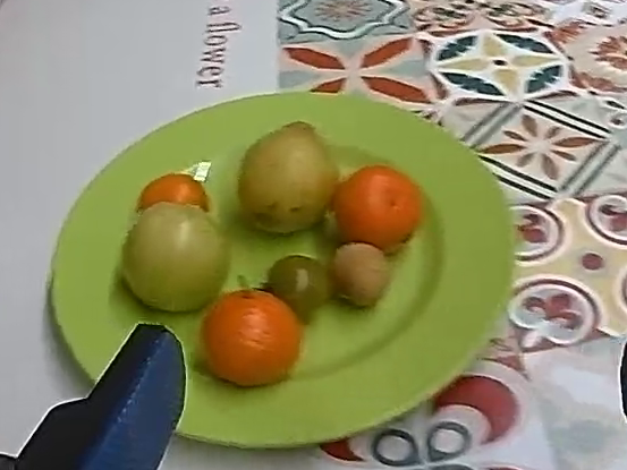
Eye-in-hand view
Would the claim that the green plate at (382,361) is larger than the large orange at (250,331) be incorrect for the real objects?
a. no b. yes
a.
If the centre marker had to be moved to sit on the green fruit at (174,254), should the marker go left or right?
a. right b. left
b.
Is a left pan the correct fix for the green fruit at (174,254) being off-centre?
a. no b. yes
b.
